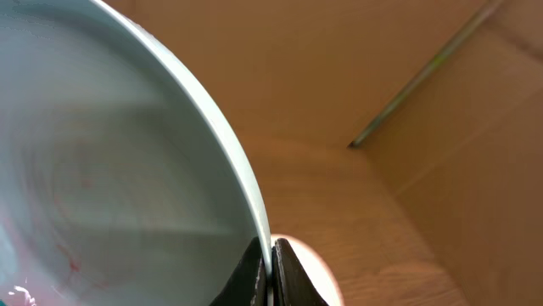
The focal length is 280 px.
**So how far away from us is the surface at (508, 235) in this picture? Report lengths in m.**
roughly 0.568 meters

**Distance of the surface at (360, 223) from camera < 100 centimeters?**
yes

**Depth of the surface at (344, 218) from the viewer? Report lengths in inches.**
roughly 23.8 inches

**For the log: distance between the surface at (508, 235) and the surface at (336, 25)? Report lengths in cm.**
roughly 55.9 centimeters

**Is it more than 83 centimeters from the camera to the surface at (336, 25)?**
no

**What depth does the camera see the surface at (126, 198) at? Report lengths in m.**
roughly 0.130 meters

